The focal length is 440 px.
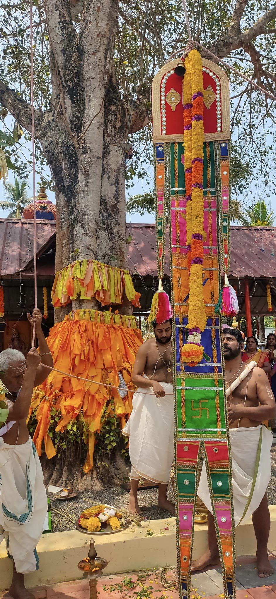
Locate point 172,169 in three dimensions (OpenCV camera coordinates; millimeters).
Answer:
(250, -956, 3232)

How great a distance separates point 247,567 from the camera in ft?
10.6

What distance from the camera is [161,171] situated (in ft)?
10.6

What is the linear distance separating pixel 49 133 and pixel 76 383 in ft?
10.2

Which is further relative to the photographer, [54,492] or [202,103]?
[54,492]

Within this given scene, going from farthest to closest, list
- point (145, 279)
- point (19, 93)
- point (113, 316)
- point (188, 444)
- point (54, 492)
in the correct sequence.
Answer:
point (145, 279) > point (19, 93) > point (113, 316) > point (54, 492) > point (188, 444)

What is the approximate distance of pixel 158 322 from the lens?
325cm

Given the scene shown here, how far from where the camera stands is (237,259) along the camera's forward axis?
8492 mm

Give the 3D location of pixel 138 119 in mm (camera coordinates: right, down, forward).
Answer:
(10, -2410, 5887)

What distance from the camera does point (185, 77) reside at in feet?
10.5

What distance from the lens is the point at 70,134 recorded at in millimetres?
5246

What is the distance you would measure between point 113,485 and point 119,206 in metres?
3.26

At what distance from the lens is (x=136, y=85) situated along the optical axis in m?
5.99

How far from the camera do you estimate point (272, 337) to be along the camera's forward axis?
8.45 m

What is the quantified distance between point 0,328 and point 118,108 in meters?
6.06

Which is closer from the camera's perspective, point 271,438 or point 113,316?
point 271,438

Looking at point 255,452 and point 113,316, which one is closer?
point 255,452

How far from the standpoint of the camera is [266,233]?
385 inches

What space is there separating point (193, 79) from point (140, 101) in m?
2.93

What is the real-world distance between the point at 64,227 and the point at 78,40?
225 cm

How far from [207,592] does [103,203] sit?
13.4ft

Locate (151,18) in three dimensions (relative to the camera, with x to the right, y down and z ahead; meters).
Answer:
(0.18, -3.89, 6.11)

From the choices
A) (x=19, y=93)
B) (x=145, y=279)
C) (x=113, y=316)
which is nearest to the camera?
(x=113, y=316)
